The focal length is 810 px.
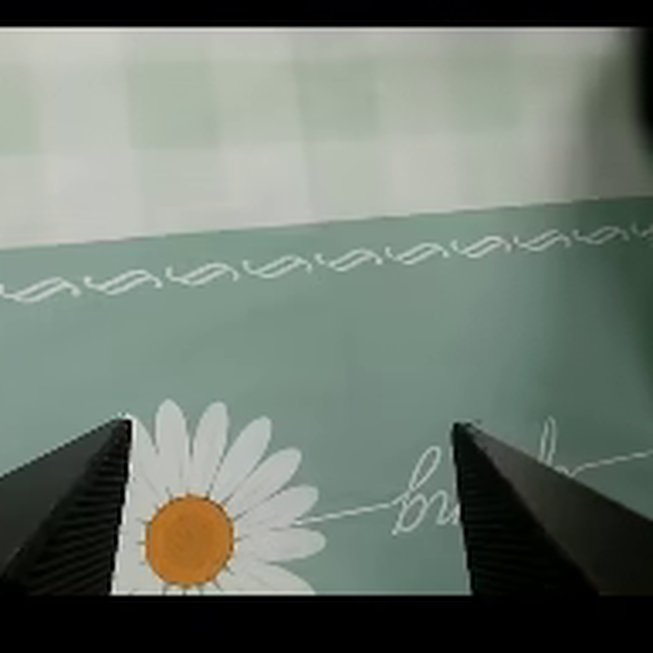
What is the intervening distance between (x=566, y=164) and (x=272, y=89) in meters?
0.155

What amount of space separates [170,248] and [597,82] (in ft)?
0.783

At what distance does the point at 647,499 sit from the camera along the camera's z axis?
0.411 meters

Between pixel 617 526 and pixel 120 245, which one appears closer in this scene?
pixel 617 526

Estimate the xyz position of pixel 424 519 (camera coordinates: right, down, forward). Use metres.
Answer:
(0.045, 0.088, 0.372)

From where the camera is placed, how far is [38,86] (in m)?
0.334

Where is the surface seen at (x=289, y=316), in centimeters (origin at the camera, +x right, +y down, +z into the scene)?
(-1.6, -0.5, 36.0)

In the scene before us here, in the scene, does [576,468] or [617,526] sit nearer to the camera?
[617,526]

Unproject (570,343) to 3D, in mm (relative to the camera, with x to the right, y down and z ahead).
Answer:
(120, 8, 404)

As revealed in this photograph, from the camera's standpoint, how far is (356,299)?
0.371 m

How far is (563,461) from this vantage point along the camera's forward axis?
397 mm

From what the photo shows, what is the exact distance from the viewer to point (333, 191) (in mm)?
372

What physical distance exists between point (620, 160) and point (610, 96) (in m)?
0.034

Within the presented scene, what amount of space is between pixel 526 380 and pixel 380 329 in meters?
0.078

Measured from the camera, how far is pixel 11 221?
32.6cm

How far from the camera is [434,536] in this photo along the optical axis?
1.222ft

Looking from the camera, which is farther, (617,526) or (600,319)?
(600,319)

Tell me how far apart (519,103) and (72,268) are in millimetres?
231

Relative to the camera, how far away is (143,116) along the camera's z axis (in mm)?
347

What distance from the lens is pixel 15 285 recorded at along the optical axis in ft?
1.065

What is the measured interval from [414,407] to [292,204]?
0.354 ft
